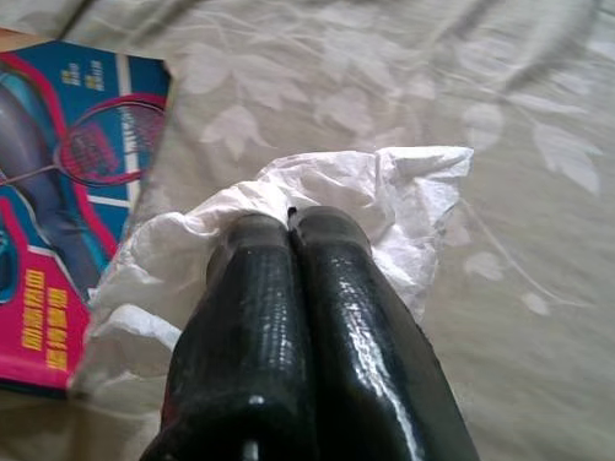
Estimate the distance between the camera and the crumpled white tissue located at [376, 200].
0.120 meters.
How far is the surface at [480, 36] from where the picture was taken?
0.289 meters.
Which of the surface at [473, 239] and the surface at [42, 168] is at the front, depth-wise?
The surface at [42, 168].
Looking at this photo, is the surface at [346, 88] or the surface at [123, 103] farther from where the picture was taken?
The surface at [346, 88].
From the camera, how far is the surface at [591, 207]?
0.244 meters.
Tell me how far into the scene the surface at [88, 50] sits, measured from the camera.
0.221 meters.
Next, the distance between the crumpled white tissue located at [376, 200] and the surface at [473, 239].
0.122 meters.
